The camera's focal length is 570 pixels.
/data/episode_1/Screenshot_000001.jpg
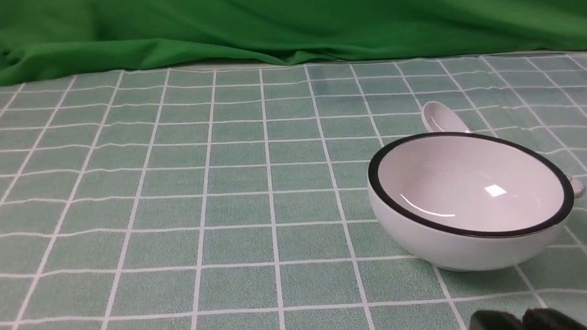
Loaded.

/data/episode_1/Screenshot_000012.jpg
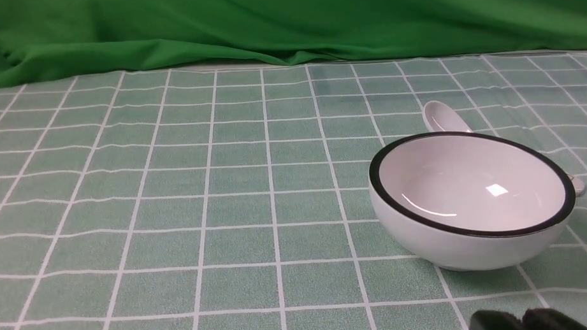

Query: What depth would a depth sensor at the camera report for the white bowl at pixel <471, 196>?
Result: About 36.3 cm.
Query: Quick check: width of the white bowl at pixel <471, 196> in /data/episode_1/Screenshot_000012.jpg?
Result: Maybe 11.1 cm.
